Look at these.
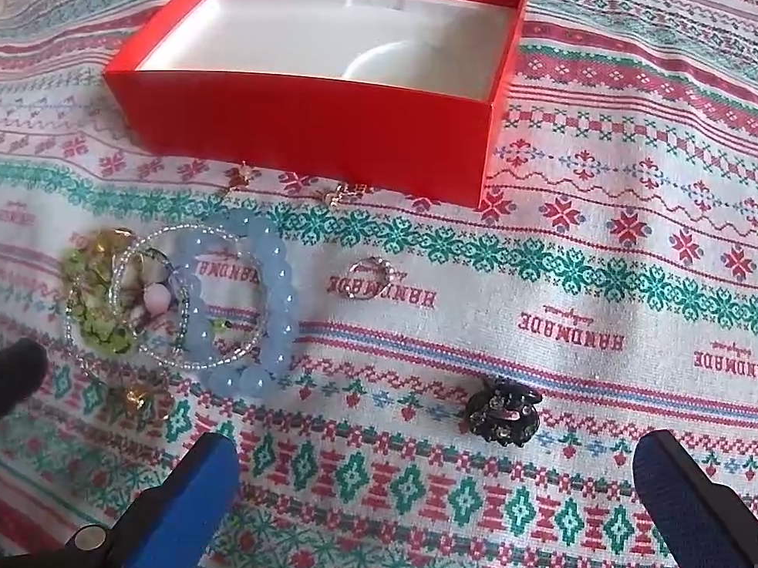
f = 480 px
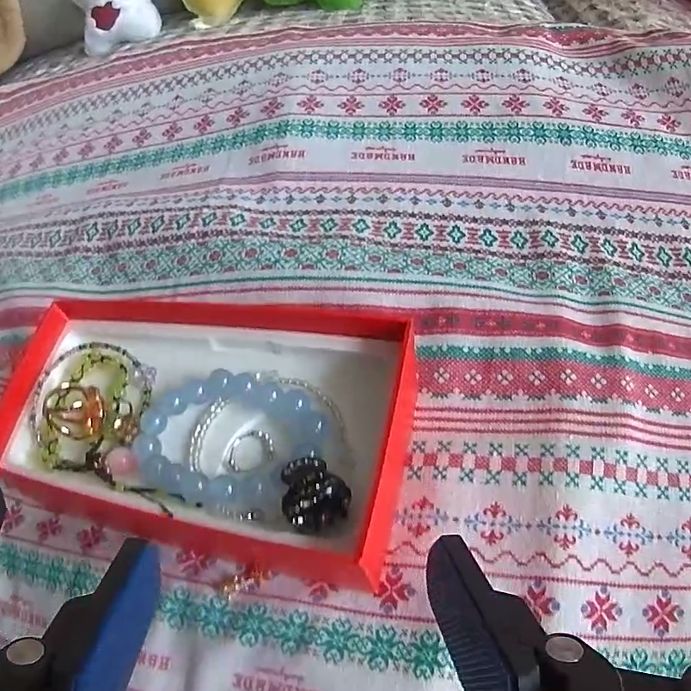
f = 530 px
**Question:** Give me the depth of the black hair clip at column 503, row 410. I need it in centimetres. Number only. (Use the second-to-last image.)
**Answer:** 14.7

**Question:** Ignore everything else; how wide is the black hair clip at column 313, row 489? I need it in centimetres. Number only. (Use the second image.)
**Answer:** 2.6

